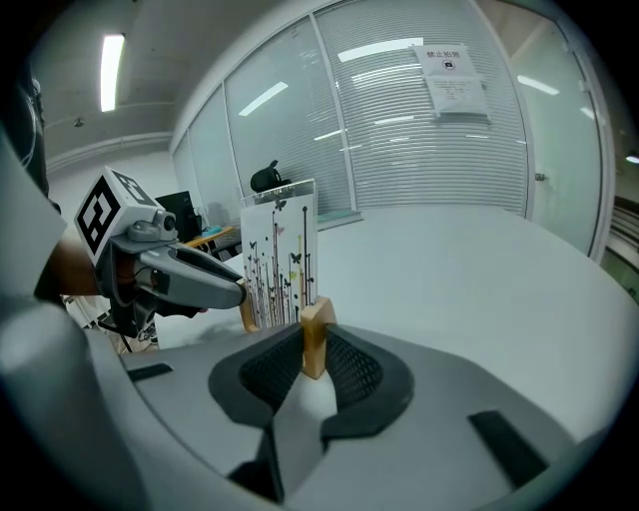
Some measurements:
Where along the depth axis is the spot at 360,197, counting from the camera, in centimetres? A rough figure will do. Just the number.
90
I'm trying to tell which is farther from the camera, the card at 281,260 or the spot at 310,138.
spot at 310,138
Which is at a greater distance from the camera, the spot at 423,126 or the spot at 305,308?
spot at 423,126
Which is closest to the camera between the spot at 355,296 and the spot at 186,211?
spot at 355,296
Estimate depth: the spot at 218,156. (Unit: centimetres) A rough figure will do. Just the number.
138
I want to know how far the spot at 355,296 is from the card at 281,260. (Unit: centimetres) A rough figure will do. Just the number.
14
